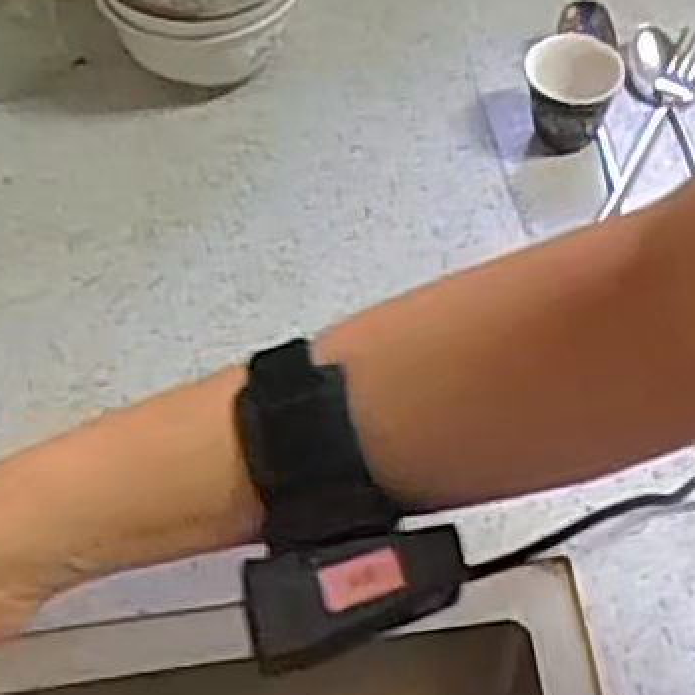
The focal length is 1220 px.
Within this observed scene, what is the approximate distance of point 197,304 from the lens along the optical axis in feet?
2.128

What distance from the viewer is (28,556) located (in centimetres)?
38.6

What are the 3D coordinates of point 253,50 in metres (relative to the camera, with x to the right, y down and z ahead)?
(-0.055, -0.171, 0.691)

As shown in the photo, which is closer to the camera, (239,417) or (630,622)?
(239,417)

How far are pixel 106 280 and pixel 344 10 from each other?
244 millimetres

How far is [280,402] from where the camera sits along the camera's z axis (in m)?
0.383

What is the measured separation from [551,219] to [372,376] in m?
0.324

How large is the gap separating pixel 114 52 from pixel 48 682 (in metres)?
0.386

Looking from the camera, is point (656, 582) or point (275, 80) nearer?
point (656, 582)

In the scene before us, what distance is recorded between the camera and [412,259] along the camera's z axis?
0.660m

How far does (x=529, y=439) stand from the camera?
386mm

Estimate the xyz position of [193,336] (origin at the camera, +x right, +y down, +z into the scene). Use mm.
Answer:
(-80, -6, 641)

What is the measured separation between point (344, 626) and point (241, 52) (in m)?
0.405

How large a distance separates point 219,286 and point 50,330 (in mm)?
90

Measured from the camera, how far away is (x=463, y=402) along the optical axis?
38.0 centimetres

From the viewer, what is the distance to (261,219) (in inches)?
26.77

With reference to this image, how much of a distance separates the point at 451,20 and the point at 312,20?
9.0 cm

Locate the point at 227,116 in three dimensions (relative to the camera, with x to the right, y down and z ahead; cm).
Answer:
(-7.2, -13.8, 71.9)

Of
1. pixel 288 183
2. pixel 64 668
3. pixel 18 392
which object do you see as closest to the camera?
pixel 64 668

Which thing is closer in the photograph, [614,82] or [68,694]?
[68,694]

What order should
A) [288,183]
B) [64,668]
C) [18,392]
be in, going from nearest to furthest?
1. [64,668]
2. [18,392]
3. [288,183]

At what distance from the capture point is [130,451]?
382 mm

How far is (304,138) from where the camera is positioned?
703 mm
